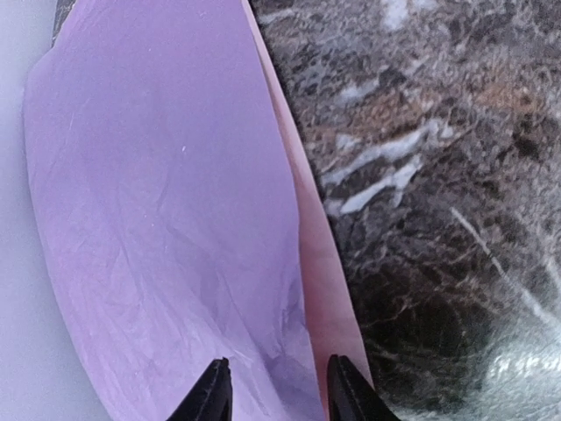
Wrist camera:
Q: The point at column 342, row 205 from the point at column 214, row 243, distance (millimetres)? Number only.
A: 53
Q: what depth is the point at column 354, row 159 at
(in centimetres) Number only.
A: 8.3
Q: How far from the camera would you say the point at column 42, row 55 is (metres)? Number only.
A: 0.213
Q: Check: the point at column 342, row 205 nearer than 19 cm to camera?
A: yep
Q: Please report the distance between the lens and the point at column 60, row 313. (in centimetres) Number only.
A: 24.4
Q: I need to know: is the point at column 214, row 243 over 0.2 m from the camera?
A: nope
